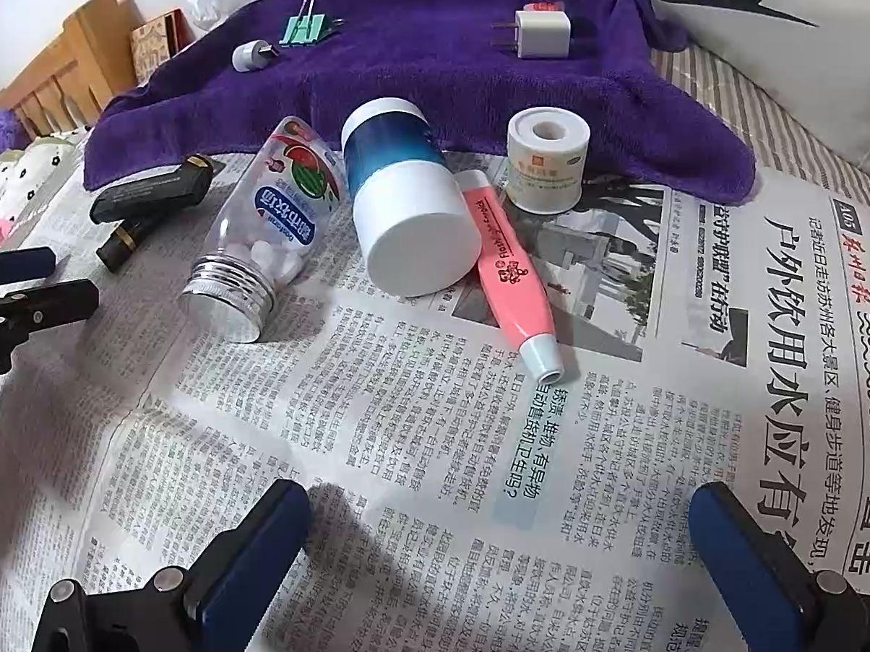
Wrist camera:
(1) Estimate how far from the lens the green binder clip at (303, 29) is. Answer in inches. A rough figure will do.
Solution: approximately 10 inches
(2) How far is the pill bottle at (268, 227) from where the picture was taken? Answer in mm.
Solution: approximately 126 millimetres
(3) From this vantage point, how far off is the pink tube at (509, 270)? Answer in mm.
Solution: approximately 130 millimetres
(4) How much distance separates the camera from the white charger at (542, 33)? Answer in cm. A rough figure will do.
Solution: approximately 20 centimetres
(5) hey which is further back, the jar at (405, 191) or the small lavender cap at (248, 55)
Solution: the small lavender cap
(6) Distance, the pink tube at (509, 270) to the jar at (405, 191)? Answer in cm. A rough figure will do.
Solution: approximately 4 centimetres
